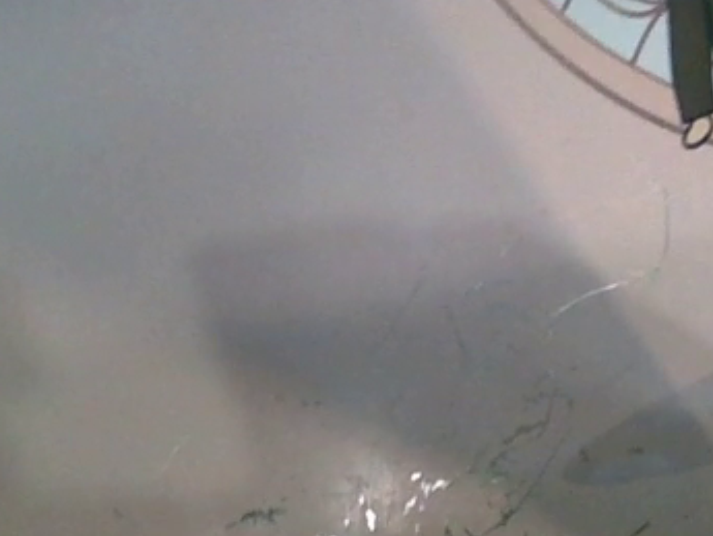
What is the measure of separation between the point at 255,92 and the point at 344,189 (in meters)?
0.012

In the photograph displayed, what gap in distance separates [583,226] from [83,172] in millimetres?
50

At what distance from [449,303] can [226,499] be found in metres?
0.028

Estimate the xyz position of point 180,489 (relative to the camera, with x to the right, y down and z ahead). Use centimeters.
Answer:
(-1.6, 2.0, 7.3)

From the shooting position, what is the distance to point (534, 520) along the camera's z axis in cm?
8.2

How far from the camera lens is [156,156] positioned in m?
0.073

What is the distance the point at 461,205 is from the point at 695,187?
29 millimetres

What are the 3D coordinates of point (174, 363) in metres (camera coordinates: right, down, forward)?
(-0.016, 0.009, 0.073)

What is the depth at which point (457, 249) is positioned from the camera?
0.264 ft

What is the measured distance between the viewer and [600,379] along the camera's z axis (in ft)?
0.279

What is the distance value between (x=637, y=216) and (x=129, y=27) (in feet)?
0.181

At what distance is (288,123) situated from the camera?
0.076m

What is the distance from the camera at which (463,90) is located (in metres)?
0.081

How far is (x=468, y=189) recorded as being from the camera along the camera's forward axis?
81 mm

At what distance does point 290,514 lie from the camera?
0.249 ft

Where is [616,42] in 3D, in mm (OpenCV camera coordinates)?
(28, -24, 87)

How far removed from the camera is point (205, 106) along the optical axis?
7.4cm

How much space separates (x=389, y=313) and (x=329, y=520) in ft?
0.068
